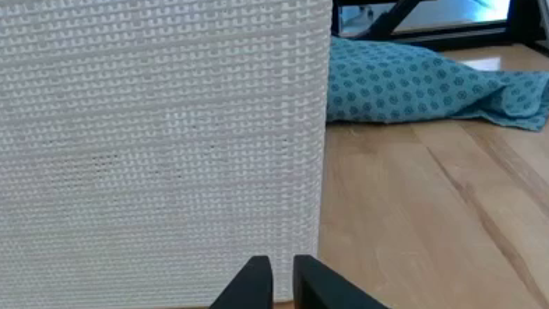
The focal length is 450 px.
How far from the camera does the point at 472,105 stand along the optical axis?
1.689 ft

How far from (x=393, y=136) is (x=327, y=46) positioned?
1.057 ft

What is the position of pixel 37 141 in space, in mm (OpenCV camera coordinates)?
(-109, -6, 200)

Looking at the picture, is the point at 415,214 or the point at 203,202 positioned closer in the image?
the point at 203,202

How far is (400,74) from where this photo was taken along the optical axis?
517 millimetres

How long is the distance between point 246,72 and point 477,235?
0.766 feet

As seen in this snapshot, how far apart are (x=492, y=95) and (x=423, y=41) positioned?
29.7 cm

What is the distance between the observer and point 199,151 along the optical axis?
0.209 metres

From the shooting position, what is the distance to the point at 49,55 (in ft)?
0.580

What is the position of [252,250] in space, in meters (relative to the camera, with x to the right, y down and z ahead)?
(-0.013, 0.053, 0.247)

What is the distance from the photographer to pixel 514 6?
74.5cm

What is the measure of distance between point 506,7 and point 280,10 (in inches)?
30.04

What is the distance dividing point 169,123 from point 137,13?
4.9 centimetres

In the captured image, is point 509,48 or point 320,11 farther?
point 509,48

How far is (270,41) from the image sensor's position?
0.184 metres

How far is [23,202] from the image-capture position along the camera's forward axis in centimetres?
21.9

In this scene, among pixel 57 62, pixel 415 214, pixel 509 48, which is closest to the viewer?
pixel 57 62

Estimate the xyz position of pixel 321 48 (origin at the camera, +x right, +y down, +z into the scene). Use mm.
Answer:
(18, -42, 188)

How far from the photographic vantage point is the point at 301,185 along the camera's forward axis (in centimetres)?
22.2

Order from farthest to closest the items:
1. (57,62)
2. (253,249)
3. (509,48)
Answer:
1. (509,48)
2. (253,249)
3. (57,62)

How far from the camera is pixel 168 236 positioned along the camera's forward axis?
23.9 centimetres

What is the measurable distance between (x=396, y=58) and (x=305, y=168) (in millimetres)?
362

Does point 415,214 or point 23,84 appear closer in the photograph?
point 23,84
